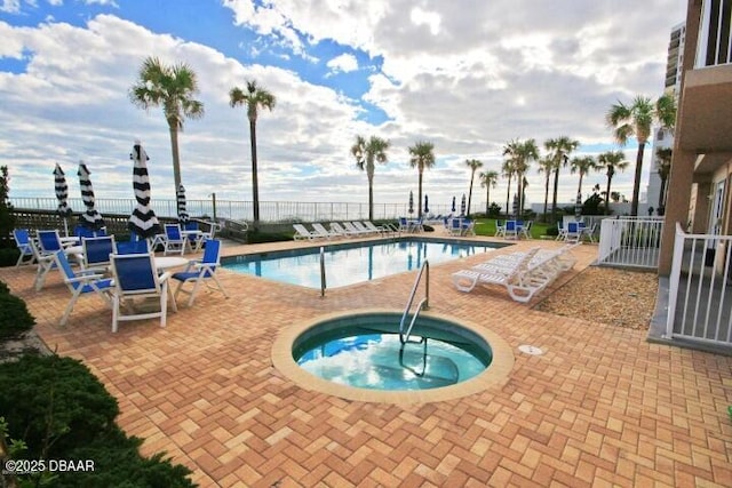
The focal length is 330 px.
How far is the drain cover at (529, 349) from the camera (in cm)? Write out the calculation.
Endpoints: (517, 347), (543, 353)
True span ~ 29.6 cm
Span in the image = sqrt((543 - 517)**2 + (353 - 347)**2) = 27 px
Depth = focal length * true span / span in the image = 330 * 29.6 / 27 = 361.8 cm
